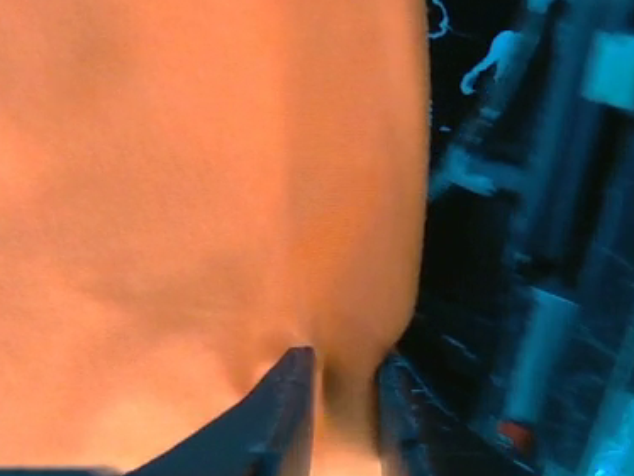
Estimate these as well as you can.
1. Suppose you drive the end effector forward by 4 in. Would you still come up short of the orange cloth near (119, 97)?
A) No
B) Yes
A) No
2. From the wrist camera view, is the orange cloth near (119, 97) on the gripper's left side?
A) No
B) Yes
B) Yes
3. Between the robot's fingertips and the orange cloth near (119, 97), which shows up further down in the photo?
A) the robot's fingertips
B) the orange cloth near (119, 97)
A) the robot's fingertips
